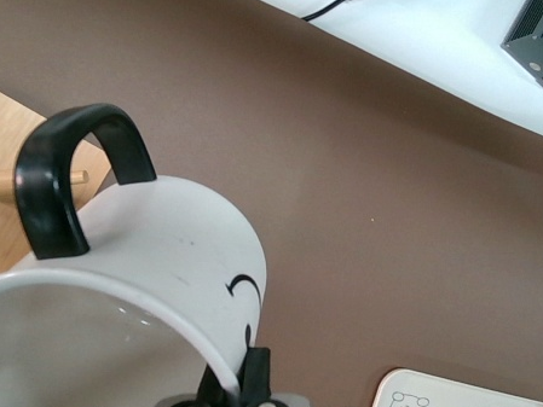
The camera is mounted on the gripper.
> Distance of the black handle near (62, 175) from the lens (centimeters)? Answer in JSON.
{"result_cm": 11.6}
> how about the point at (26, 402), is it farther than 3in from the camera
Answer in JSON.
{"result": true}
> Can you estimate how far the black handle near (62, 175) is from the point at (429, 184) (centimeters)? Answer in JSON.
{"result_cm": 56.8}
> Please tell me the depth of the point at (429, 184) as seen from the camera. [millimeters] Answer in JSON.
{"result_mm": 620}
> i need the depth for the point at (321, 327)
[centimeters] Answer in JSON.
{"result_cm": 58.6}
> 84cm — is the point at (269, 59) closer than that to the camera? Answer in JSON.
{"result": true}
